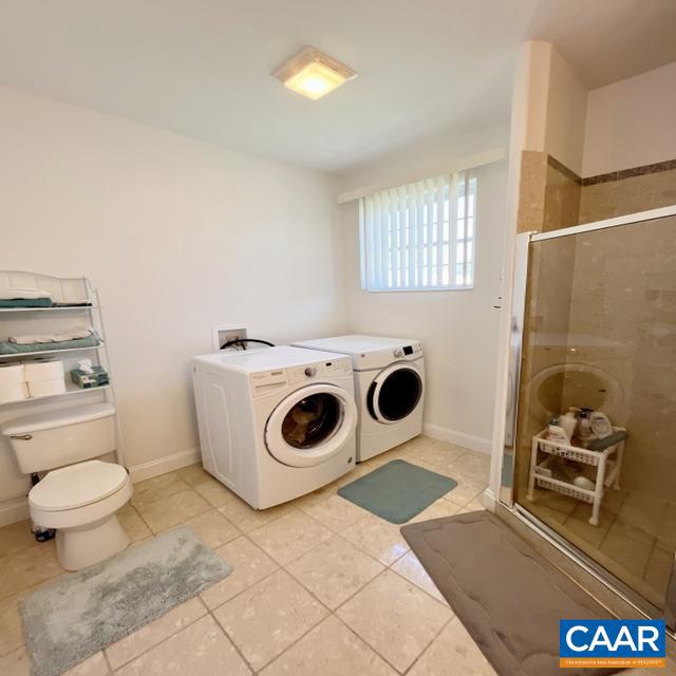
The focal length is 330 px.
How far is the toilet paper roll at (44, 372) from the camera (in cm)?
161.3
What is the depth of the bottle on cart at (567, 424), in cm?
180.8
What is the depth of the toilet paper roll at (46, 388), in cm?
162.2
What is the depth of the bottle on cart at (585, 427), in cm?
180.5
